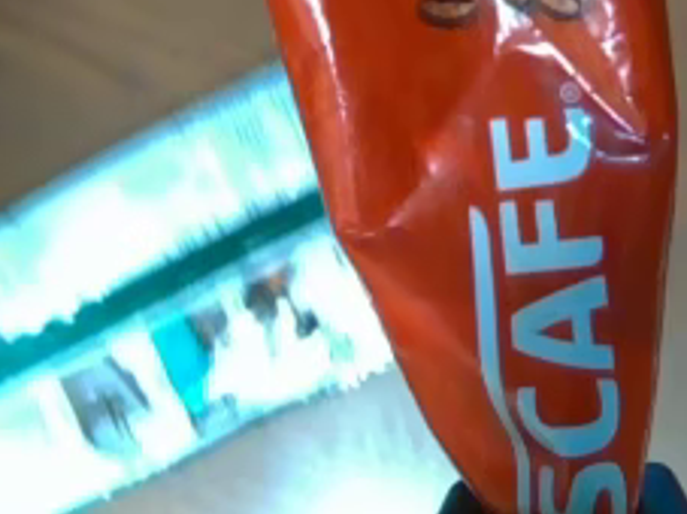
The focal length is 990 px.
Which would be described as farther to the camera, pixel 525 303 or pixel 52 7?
pixel 52 7

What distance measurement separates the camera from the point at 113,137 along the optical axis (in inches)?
18.38

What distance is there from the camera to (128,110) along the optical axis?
0.463 metres

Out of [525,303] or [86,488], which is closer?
[525,303]

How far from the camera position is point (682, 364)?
0.394 meters

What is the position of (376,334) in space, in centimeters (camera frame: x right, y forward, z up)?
(1.6, 43.3, -3.3)

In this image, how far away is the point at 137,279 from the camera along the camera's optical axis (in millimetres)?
467

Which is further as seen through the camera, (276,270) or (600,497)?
(276,270)

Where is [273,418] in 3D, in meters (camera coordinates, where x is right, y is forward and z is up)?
(-0.028, 0.454, -0.071)

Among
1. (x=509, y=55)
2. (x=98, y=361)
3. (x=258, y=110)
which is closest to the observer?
(x=509, y=55)

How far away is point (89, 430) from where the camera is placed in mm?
481

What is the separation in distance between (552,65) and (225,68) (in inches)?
15.29

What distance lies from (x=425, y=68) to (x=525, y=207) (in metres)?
0.013

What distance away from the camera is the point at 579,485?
76mm

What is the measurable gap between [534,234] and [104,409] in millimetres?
427

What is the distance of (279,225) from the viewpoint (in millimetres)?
443

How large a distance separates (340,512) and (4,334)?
175 millimetres

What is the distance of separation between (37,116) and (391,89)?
0.429 meters

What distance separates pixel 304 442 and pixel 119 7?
0.691ft

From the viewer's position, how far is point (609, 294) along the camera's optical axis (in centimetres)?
7.3

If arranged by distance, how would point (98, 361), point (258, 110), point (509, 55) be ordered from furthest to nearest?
point (98, 361) → point (258, 110) → point (509, 55)

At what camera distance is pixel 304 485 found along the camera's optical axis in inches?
17.80

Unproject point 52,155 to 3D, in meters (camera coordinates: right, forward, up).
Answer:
(-0.128, 0.477, 0.047)
